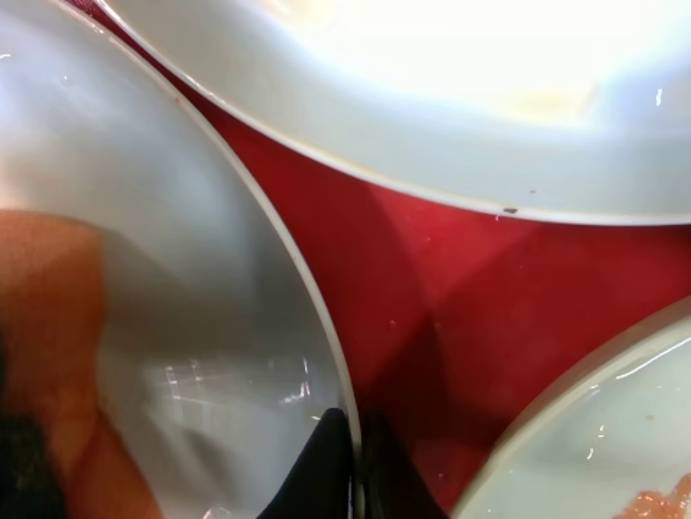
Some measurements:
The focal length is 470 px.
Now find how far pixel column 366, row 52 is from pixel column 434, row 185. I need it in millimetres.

25 mm

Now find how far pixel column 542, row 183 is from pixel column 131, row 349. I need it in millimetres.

93 mm

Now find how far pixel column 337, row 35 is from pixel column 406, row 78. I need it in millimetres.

14 mm

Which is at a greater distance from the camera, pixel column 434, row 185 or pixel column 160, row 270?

The more distant is pixel column 160, row 270.

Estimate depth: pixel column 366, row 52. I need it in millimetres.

It's 78 mm away.

